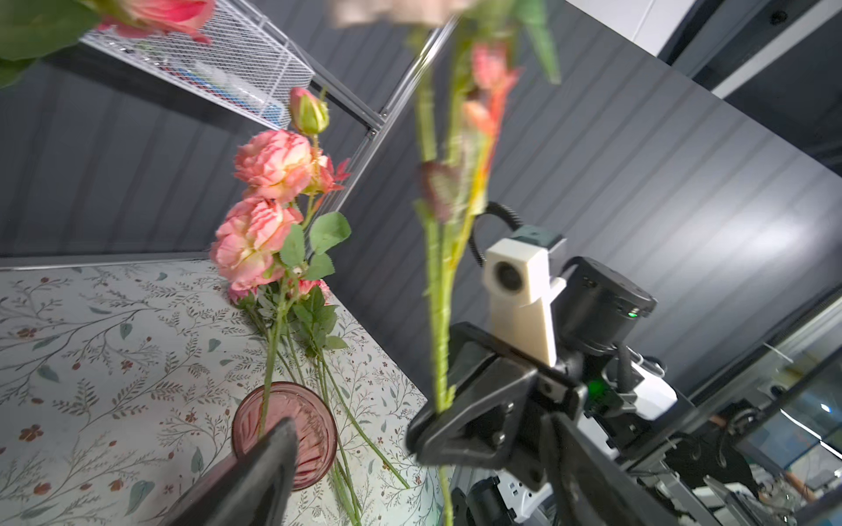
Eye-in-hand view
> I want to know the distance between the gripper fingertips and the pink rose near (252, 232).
18.2 cm
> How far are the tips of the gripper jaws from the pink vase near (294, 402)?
26.7 cm
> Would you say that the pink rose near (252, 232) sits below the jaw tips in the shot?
no
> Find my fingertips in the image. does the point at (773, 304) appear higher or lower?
higher
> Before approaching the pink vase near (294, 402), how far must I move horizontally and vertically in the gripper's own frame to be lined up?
13.1 cm left and 17.2 cm down
